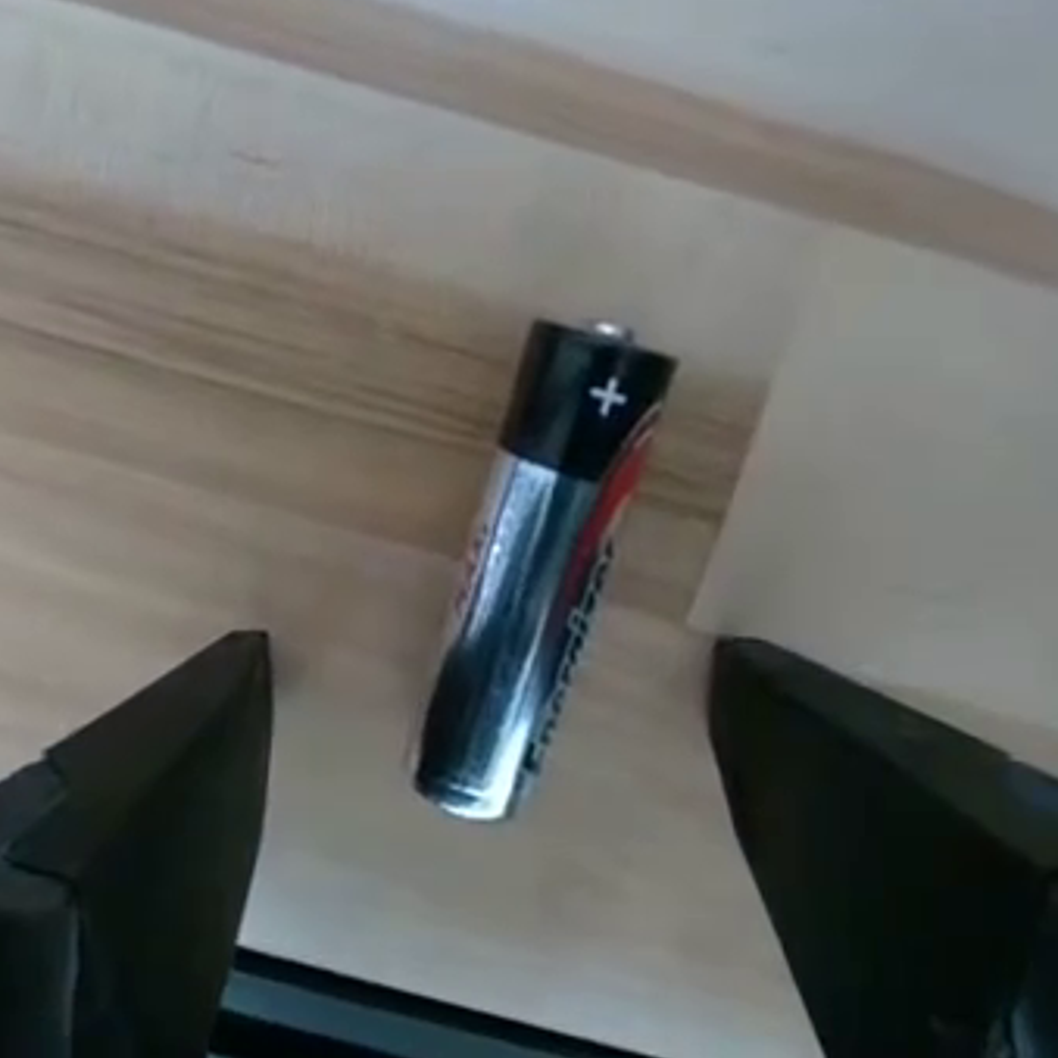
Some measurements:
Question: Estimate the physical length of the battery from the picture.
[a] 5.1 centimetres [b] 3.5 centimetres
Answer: [a] 5.1 centimetres

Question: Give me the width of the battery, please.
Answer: 1.3 centimetres

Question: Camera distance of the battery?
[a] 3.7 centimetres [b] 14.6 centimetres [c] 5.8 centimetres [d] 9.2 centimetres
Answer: [d] 9.2 centimetres

